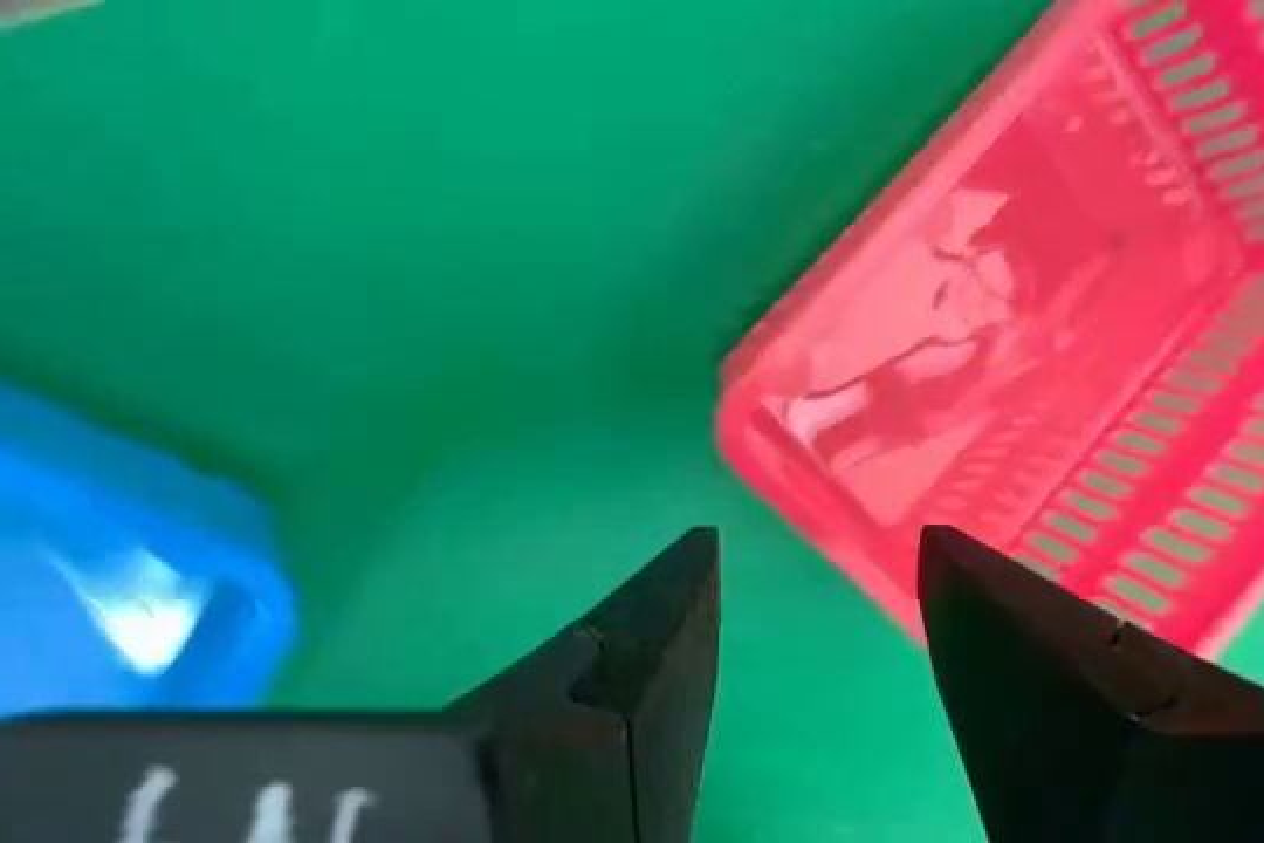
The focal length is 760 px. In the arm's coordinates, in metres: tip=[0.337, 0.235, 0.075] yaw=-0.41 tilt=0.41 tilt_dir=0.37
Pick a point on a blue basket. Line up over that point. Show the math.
Blue basket: pixel (141, 588)
Where the gripper would land: (711, 492)
Error right in the picture ≈ -0.104 m
Error up in the picture ≈ -0.011 m
Picture right, in the arm's axes = (cos(yaw), sin(yaw)) = (cos(-0.41), sin(-0.41)) = (0.917, -0.399)
Picture up, in the arm's axes = (-sin(yaw), cos(yaw)) = (0.399, 0.917)
Move = error right * picture right + error up * picture up = -0.104 * (0.917, -0.399) + (-0.011) * (0.399, 0.917) = (-0.100, 0.031) m
New position = tip + move = (0.337, 0.235) + (-0.100, 0.031) = (0.237, 0.266) m
Length of the move = sqrt((-0.100)^2 + 0.031^2) = 0.105 m
Lined up before moving (within 0.02 m)? 0.105 >= 0.02, so no
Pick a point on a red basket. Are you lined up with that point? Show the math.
Red basket: pixel (1103, 354)
Where the gripper would land: (711, 492)
Error right in the picture ≈ 0.105 m
Error up in the picture ≈ 0.032 m
Picture right, in the arm's axes = (cos(yaw), sin(yaw)) = (cos(-0.41), sin(-0.41)) = (0.917, -0.399)
Picture up, in the arm's axes = (-sin(yaw), cos(yaw)) = (0.399, 0.917)
Move = error right * picture right + error up * picture up = 0.105 * (0.917, -0.399) + 0.032 * (0.399, 0.917) = (0.109, -0.013) m
New position = tip + move = (0.337, 0.235) + (0.109, -0.013) = (0.446, 0.222) m
Length of the move = sqrt(0.109^2 + (-0.013)^2) = 0.110 m
Lined up (within 0.02 m)? 0.110 >= 0.02, so no
